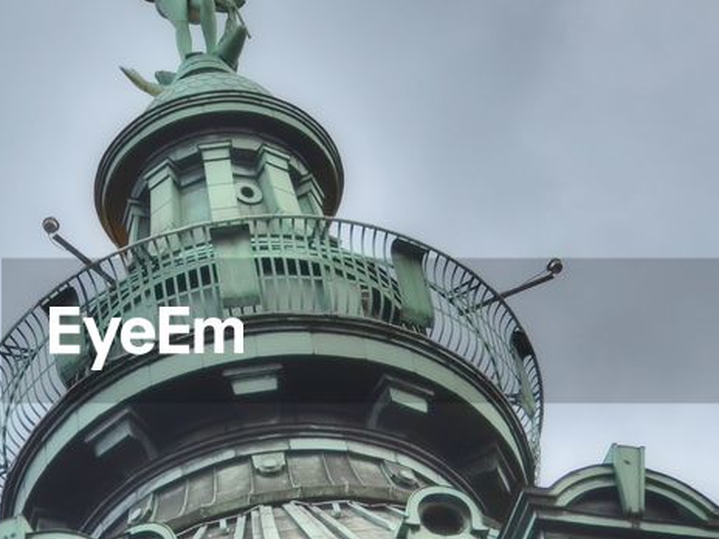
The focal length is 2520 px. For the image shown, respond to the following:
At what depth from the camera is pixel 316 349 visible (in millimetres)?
30373

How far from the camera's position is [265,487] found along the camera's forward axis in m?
29.0

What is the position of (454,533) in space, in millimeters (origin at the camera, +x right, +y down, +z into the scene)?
(1003, 2782, 26519)

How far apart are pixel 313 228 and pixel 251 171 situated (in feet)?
10.6

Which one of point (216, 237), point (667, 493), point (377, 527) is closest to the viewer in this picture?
point (667, 493)

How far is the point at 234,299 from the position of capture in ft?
103

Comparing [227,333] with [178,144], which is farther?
[178,144]

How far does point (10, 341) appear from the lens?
109 ft

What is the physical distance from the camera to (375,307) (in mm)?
32731

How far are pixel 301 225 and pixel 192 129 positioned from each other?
4.05 m

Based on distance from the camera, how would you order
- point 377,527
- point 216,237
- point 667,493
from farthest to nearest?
point 216,237, point 377,527, point 667,493

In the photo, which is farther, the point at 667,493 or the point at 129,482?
the point at 129,482

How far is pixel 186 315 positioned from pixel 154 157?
645cm

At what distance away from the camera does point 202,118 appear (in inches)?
1464

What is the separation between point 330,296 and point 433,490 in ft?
20.3

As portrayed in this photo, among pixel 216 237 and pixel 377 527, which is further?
pixel 216 237

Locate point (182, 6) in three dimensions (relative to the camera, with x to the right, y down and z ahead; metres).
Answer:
(-2.96, -4.37, 42.06)

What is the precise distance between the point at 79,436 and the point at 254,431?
2.16 meters

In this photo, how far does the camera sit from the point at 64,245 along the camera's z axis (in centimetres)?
3537

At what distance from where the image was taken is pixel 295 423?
3031 centimetres

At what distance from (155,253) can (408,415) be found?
15.9 ft

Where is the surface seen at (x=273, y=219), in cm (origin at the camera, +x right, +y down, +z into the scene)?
(-112, -65, 3282)

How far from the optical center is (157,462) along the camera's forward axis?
99.5 feet
